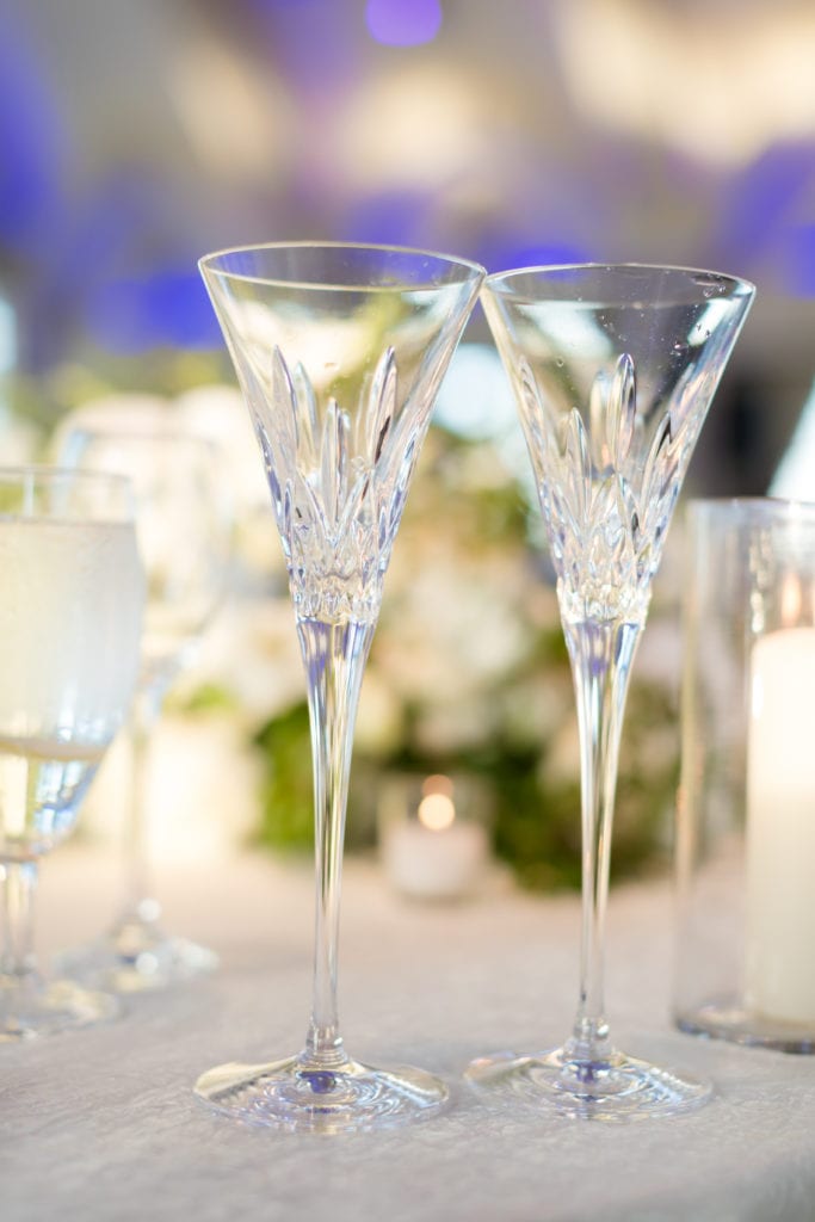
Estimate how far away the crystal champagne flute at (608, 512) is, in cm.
86.2
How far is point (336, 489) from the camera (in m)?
0.841
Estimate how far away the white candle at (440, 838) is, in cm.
120.9
